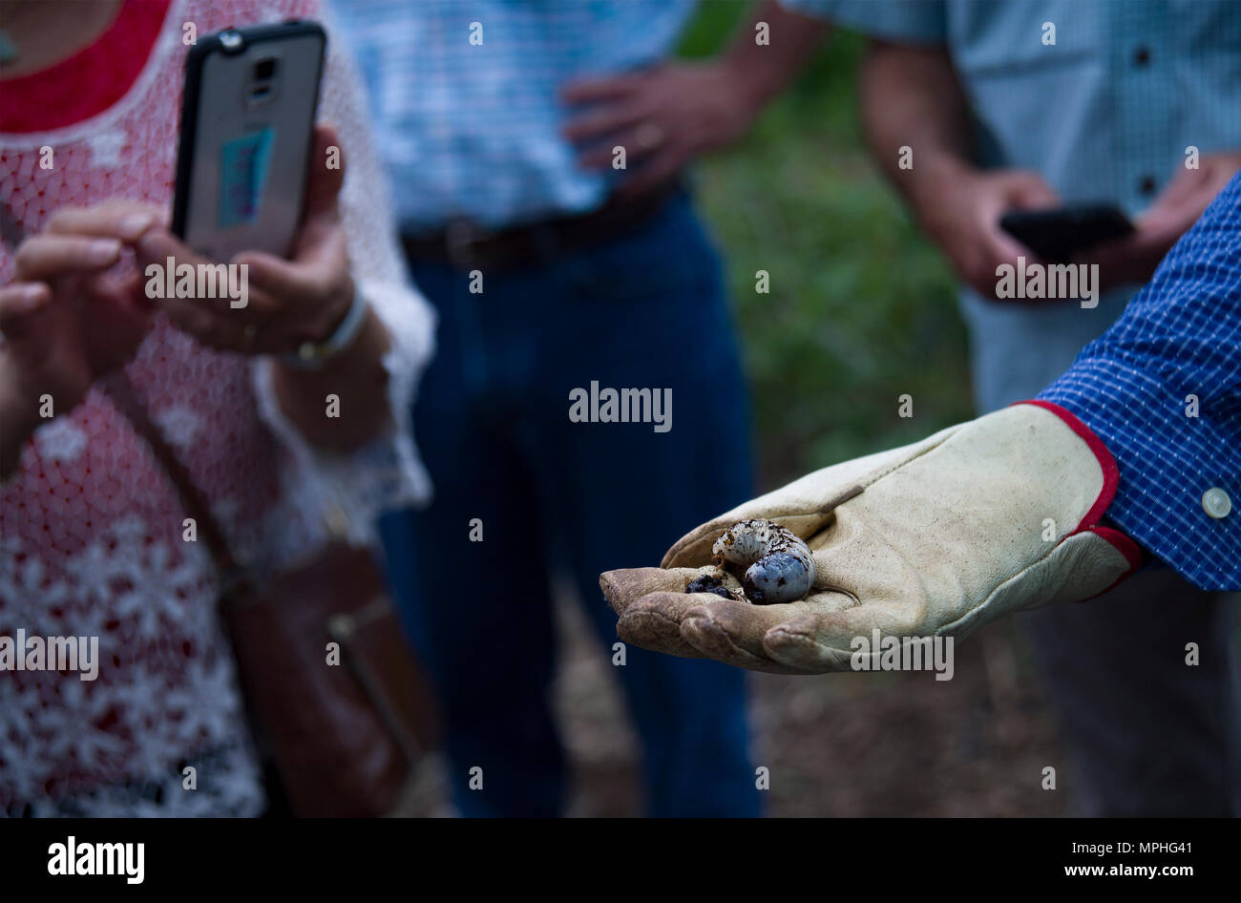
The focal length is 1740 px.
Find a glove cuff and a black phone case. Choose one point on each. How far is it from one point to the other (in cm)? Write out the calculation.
Glove cuff: pixel (1104, 493), depth ≈ 86.1 cm
Black phone case: pixel (193, 98), depth ≈ 96.1 cm
Difference across the image ≈ 52.2 cm
Depth difference = 96.1 - 86.1 = 10.0 cm
Distance = √(difference across the image² + depth difference²) = √(52.2² + 10.0²) = 53.1 cm
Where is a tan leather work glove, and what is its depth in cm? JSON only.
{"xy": [901, 547], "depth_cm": 84.5}
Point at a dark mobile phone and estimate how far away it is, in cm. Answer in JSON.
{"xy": [247, 137], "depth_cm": 98.9}
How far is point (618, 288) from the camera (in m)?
1.36
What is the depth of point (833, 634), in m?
0.80
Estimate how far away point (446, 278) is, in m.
1.37
